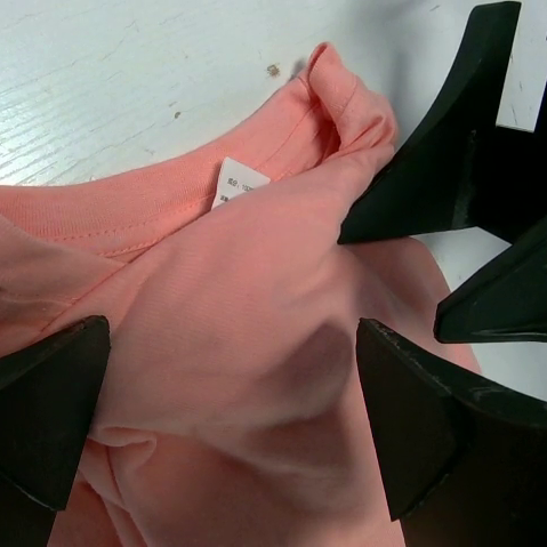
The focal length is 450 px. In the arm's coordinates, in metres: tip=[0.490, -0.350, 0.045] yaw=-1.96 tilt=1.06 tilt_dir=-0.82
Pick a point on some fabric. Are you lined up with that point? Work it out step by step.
Fabric: pixel (228, 439)
Going straight down, the gripper lands at: (228, 327)
Error right in the image ≈ -0.001 m
Error up in the image ≈ -0.036 m
Image right, in the arm's axes = (cos(yaw), sin(yaw)) = (cos(-1.96), sin(-1.96)) = (-0.379, -0.925)
Image up, in the arm's axes = (-sin(yaw), cos(yaw)) = (0.925, -0.379)
Move = error right · image right + error up · image up = -0.001 · (-0.379, -0.925) + (-0.036) · (0.925, -0.379) = (-0.033, 0.015) m
Target = tip + move = (0.490, -0.350) + (-0.033, 0.015) = (0.457, -0.335) m
Length of the move = √((-0.033)² + 0.015²) = 0.036 m
Lined up (within 0.02 m)? 0.036 ≥ 0.02, so no
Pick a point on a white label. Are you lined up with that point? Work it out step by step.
White label: pixel (236, 178)
Going straight down, the gripper lands at: (228, 327)
Error right in the image ≈ 0.018 m
Error up in the image ≈ 0.056 m
Image right, in the arm's axes = (cos(yaw), sin(yaw)) = (cos(-1.96), sin(-1.96)) = (-0.379, -0.925)
Image up, in the arm's axes = (-sin(yaw), cos(yaw)) = (0.925, -0.379)
Move = error right · image right + error up · image up = 0.018 · (-0.379, -0.925) + 0.056 · (0.925, -0.379) = (0.045, -0.038) m
Target = tip + move = (0.490, -0.350) + (0.045, -0.038) = (0.535, -0.388) m
Length of the move = √(0.045² + (-0.038)²) = 0.059 m
Lined up (within 0.02 m)? 0.059 ≥ 0.02, so no
